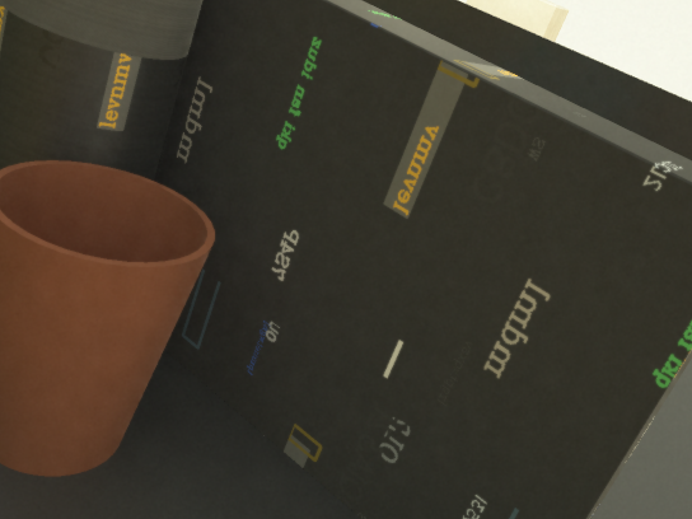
For this image, determine the depth of the cup near column 75, row 308. ~257 mm.
At what distance from the camera does the box near column 435, row 274 appear? ~292 mm.
Where along the depth axis is the spot at pixel column 534, row 403, counting from the camera? ~275 mm.
